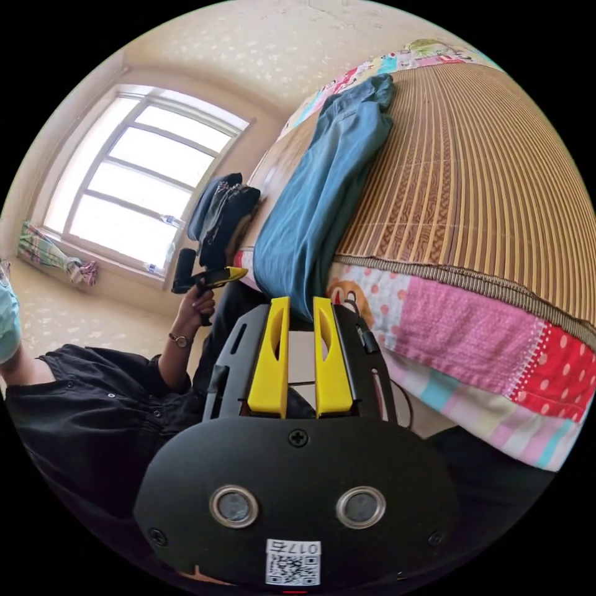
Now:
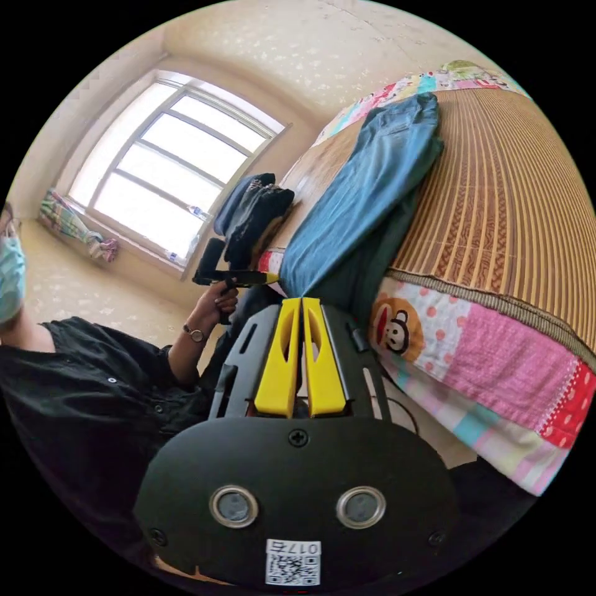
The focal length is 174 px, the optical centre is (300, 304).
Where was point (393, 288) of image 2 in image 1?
[342, 272]
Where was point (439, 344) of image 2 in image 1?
[385, 318]
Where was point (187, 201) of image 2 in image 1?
[159, 211]
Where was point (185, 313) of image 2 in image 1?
[170, 321]
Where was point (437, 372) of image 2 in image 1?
[389, 343]
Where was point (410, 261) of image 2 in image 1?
[355, 245]
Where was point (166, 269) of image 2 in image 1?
[147, 282]
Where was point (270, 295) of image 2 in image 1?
[248, 292]
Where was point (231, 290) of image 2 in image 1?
[207, 292]
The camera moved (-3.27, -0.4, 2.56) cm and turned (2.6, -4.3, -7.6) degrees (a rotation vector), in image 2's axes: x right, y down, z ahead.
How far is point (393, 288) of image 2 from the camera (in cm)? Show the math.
Same point in image 1: (342, 272)
Lens distortion: too large to triangulate
Estimated depth: about 17.5 cm
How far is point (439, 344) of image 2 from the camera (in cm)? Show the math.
Same point in image 1: (385, 318)
Lens distortion: too large to triangulate
Estimated depth: about 12.4 cm
